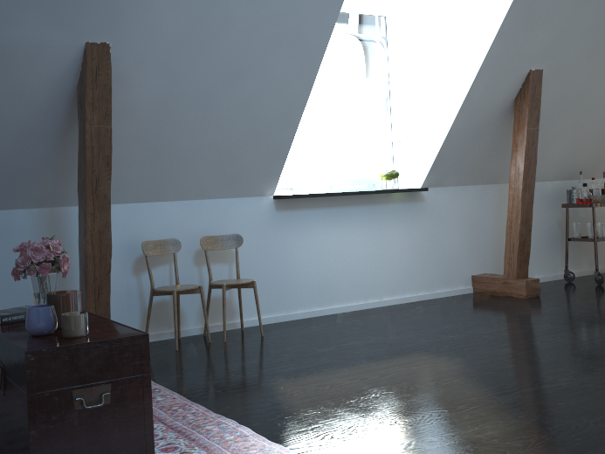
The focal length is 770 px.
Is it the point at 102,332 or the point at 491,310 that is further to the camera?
the point at 491,310

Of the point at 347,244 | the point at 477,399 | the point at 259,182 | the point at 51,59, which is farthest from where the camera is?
the point at 347,244

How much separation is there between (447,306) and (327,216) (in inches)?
47.2

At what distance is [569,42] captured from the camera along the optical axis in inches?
242

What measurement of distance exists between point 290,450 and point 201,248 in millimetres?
2772

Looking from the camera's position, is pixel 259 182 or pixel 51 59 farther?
pixel 259 182

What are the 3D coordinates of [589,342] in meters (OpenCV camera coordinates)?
(1.68, 0.67, 4.55)

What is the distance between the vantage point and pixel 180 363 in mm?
4588

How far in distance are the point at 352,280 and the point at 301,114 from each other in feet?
5.00

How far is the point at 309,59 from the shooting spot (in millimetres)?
5091

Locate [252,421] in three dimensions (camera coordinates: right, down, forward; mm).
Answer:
(-212, 825, 3346)

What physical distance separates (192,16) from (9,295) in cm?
207

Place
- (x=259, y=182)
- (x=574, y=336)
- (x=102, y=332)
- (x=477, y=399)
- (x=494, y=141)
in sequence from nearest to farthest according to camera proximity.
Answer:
(x=102, y=332) → (x=477, y=399) → (x=574, y=336) → (x=259, y=182) → (x=494, y=141)

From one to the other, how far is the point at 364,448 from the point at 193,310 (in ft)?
9.13

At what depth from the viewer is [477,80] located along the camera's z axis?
5.97 metres

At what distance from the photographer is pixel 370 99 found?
74.5 ft

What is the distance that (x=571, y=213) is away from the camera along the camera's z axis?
7584 mm

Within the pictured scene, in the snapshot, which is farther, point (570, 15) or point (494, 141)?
point (494, 141)

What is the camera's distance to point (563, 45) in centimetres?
615

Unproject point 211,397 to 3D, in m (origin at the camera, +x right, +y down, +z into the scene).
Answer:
(-0.44, 0.82, 3.77)

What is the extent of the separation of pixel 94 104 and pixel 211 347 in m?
1.71

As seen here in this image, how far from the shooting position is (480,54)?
587cm

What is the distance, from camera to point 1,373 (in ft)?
9.56
